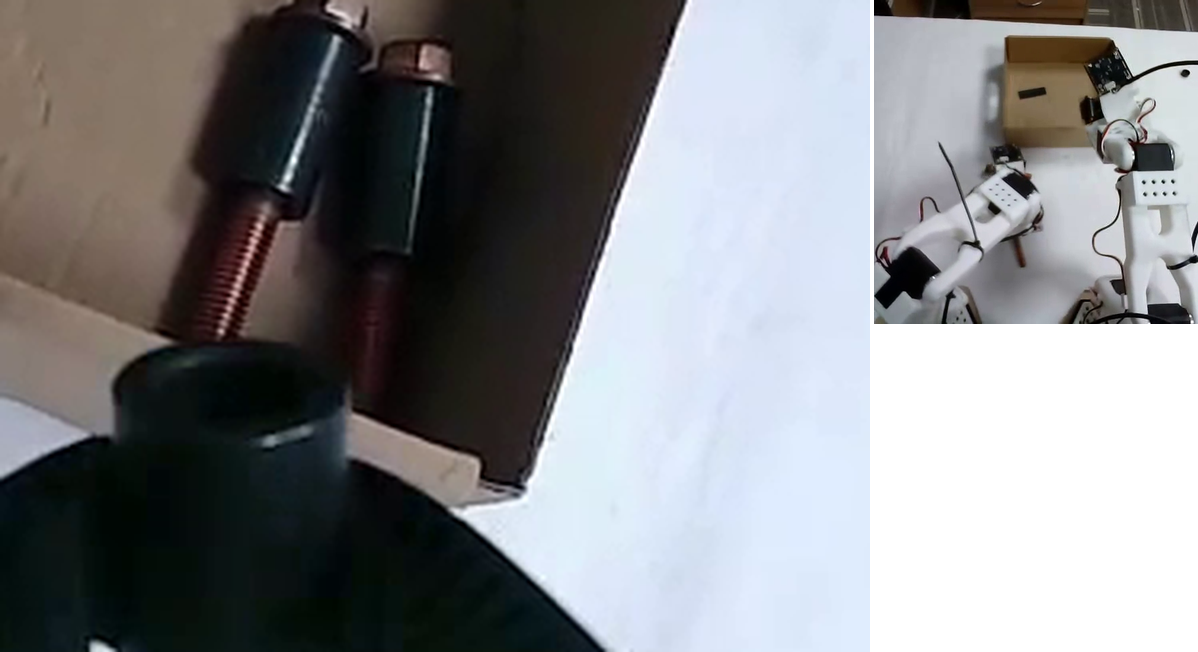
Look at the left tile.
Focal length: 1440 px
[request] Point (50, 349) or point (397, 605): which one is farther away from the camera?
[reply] Point (50, 349)
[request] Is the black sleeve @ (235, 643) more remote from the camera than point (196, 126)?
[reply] Nope
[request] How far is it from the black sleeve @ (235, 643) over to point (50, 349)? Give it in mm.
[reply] Approximately 93 mm
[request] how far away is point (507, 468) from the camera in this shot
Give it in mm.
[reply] Approximately 223 mm
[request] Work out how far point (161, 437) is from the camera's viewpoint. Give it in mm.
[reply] Approximately 119 mm
